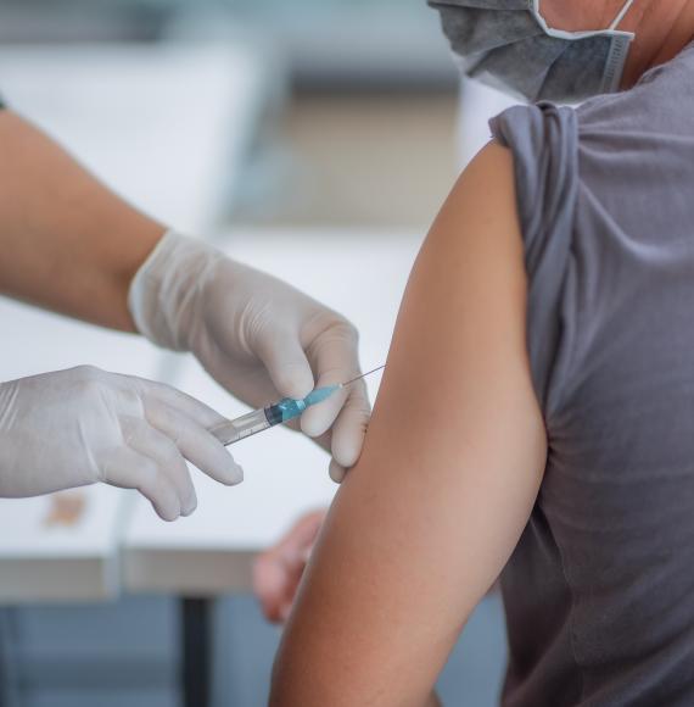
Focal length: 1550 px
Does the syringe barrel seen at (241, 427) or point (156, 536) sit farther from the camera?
Point (156, 536).
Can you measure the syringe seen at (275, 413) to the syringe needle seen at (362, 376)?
6 centimeters.
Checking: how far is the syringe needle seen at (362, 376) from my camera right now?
88 centimeters.
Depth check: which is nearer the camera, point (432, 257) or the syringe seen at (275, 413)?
Point (432, 257).
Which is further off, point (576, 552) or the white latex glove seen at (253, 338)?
The white latex glove seen at (253, 338).
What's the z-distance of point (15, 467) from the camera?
82 centimeters.
